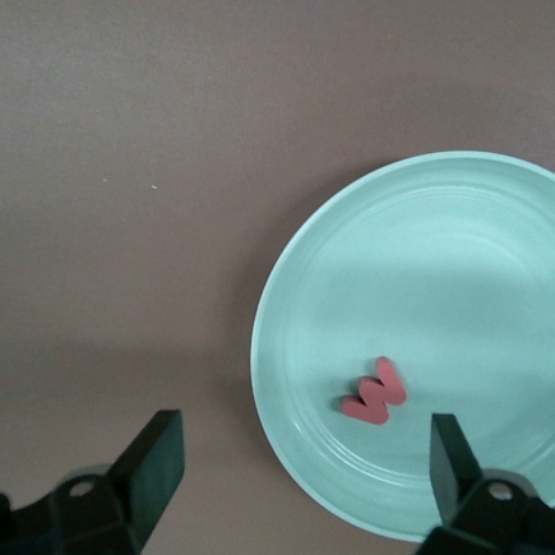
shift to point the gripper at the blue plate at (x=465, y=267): 3.0 inches to the right, 1.6 inches up.
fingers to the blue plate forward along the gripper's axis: 3.8 inches.
